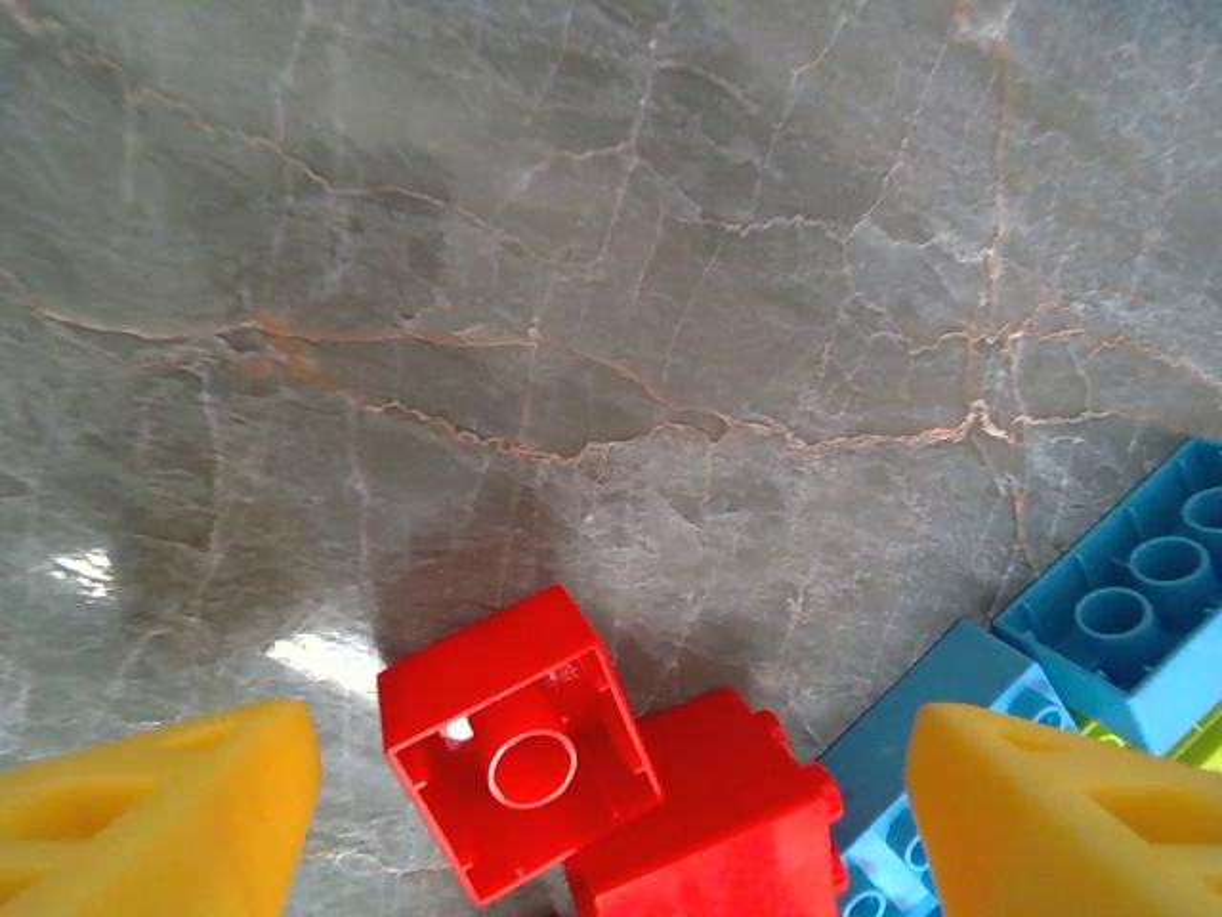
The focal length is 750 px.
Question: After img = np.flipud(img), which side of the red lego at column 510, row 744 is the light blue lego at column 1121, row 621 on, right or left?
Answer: right

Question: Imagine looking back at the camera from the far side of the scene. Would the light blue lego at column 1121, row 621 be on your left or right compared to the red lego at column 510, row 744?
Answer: left

